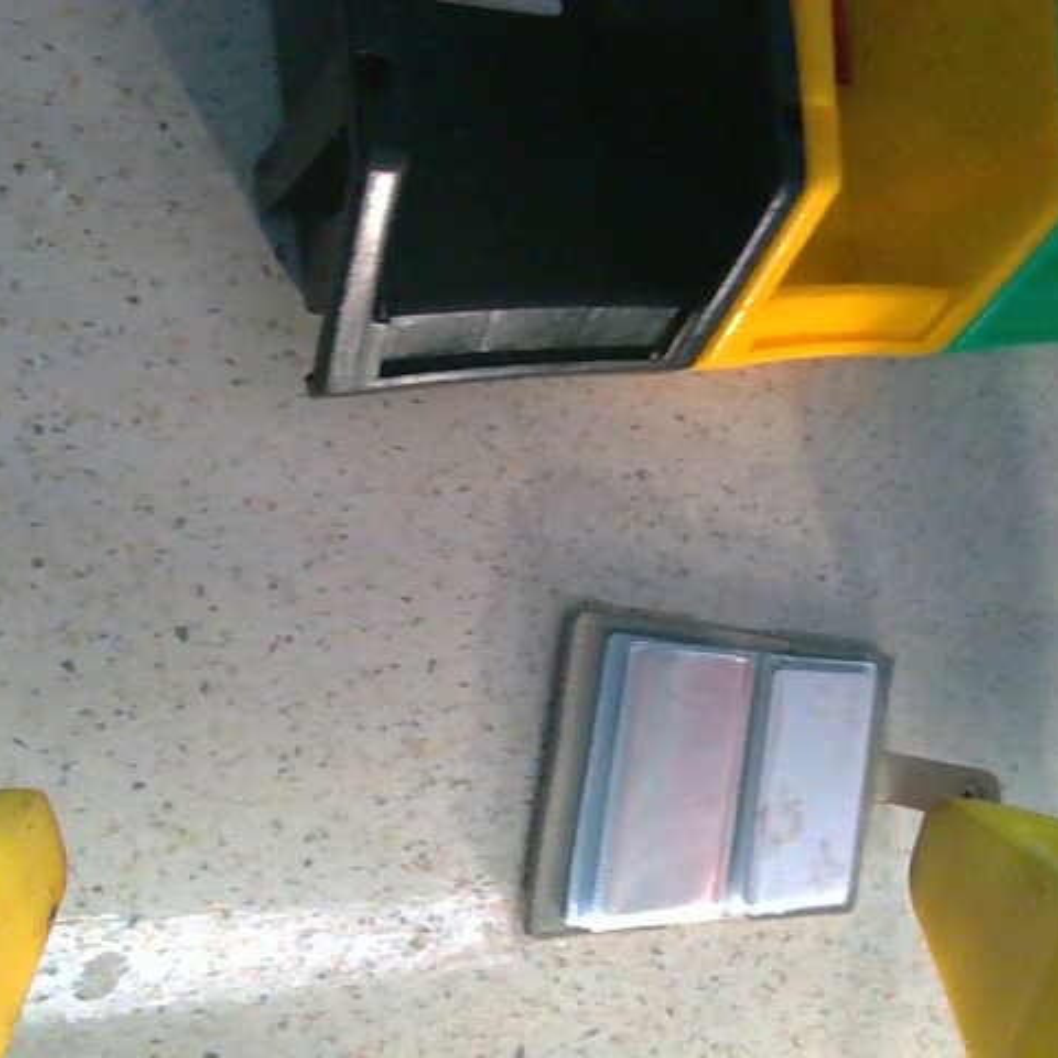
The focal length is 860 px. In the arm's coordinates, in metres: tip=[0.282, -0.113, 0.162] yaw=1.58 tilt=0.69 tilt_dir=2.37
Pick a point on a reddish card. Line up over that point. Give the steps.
Reddish card: pixel (671, 772)
Going straight down, the gripper lands at: (197, 657)
Gap right in the image ~ 0.151 m
Gap up in the image ~ -0.047 m
Image right, in the arm's axes = (cos(yaw), sin(yaw)) = (cos(1.58), sin(1.58)) = (-0.009, 1.000)
Image up, in the arm's axes = (-sin(yaw), cos(yaw)) = (-1.000, -0.009)
Move = gap right * image right + gap up * image up = 0.151 * (-0.009, 1.000) + (-0.047) * (-1.000, -0.009) = (0.046, 0.151) m
Goal = tip + move = (0.282, -0.113) + (0.046, 0.151) = (0.328, 0.038) m
Length of the move = sqrt(0.046**2 + 0.151**2) = 0.158 m
Lined up before the move (within 0.02 m)? 0.158 >= 0.02, so no
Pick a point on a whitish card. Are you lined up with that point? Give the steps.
Whitish card: pixel (803, 776)
Going straight down, the gripper lands at: (197, 657)
Gap right in the image ~ 0.213 m
Gap up in the image ~ -0.057 m
Image right, in the arm's axes = (cos(yaw), sin(yaw)) = (cos(1.58), sin(1.58)) = (-0.009, 1.000)
Image up, in the arm's axes = (-sin(yaw), cos(yaw)) = (-1.000, -0.009)
Move = gap right * image right + gap up * image up = 0.213 * (-0.009, 1.000) + (-0.057) * (-1.000, -0.009) = (0.055, 0.214) m
Goal = tip + move = (0.282, -0.113) + (0.055, 0.214) = (0.337, 0.101) m
Length of the move = sqrt(0.055**2 + 0.214**2) = 0.221 m
Lined up (within 0.02 m)? 0.221 >= 0.02, so no
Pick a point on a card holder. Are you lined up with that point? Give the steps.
Card holder: pixel (713, 796)
Going straight down, the gripper lands at: (197, 657)
Gap right in the image ~ 0.169 m
Gap up in the image ~ -0.058 m
Image right, in the arm's axes = (cos(yaw), sin(yaw)) = (cos(1.58), sin(1.58)) = (-0.009, 1.000)
Image up, in the arm's axes = (-sin(yaw), cos(yaw)) = (-1.000, -0.009)
Move = gap right * image right + gap up * image up = 0.169 * (-0.009, 1.000) + (-0.058) * (-1.000, -0.009) = (0.056, 0.170) m
Goal = tip + move = (0.282, -0.113) + (0.056, 0.170) = (0.338, 0.057) m
Length of the move = sqrt(0.056**2 + 0.170**2) = 0.179 m
Lined up (within 0.02 m)? 0.179 >= 0.02, so no
